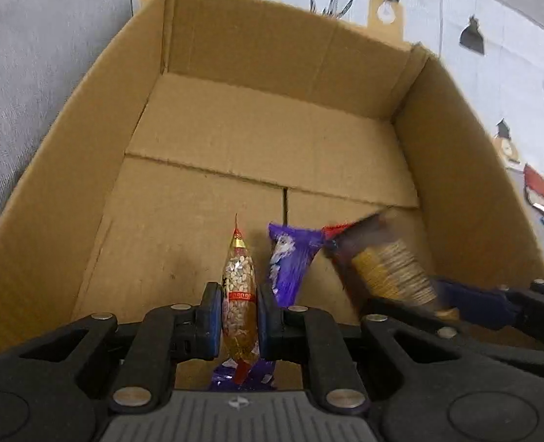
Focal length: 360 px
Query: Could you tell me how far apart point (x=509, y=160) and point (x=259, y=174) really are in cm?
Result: Straight line: 42.7 cm.
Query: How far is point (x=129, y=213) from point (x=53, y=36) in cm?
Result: I get 13.6 cm.
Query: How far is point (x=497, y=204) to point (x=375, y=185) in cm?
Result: Around 12.3 cm, point to point.
